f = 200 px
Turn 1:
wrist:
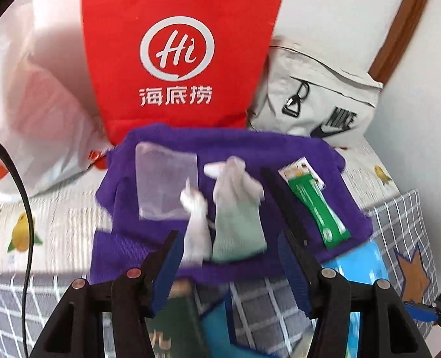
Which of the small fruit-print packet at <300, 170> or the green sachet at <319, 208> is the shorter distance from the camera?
green sachet

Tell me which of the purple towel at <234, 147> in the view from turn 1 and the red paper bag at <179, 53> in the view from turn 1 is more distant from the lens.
purple towel

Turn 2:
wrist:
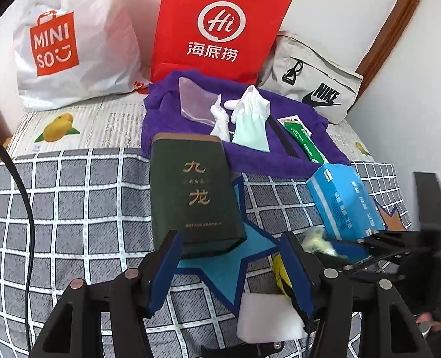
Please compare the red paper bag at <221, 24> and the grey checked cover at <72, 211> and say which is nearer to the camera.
grey checked cover

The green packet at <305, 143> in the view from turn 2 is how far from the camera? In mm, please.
364

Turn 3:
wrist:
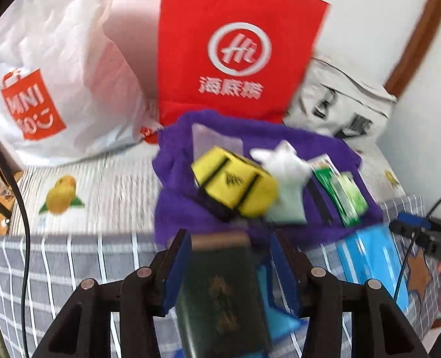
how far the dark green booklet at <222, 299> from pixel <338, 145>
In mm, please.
377

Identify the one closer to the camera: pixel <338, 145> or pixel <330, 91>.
pixel <330, 91>

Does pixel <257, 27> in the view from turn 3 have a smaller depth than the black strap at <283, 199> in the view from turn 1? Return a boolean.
True

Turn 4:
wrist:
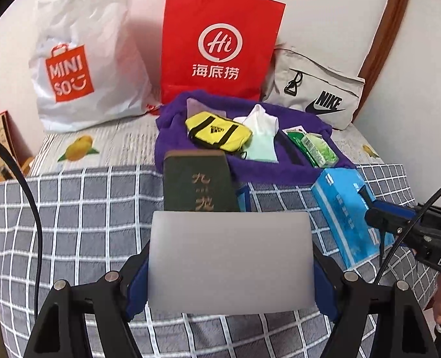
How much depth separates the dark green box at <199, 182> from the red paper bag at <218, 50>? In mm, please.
118

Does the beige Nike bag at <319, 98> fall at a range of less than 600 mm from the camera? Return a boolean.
True

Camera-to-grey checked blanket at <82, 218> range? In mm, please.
216

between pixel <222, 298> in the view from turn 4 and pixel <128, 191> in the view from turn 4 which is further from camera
pixel <128, 191> in the view from turn 4

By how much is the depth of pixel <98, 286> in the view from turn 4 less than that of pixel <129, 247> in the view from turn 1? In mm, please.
111

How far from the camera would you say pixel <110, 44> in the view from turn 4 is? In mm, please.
216

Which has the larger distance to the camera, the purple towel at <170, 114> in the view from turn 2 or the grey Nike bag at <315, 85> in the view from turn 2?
grey Nike bag

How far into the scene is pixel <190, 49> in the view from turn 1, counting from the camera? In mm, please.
191

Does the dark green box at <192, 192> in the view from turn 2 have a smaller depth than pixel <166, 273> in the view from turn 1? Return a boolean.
False

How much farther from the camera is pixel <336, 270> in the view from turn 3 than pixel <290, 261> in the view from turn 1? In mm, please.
151

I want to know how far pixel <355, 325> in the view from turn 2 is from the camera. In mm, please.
180

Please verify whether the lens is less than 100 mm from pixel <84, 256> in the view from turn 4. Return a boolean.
False

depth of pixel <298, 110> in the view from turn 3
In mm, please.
358

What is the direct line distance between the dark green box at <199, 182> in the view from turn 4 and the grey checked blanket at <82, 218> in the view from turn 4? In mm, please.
169

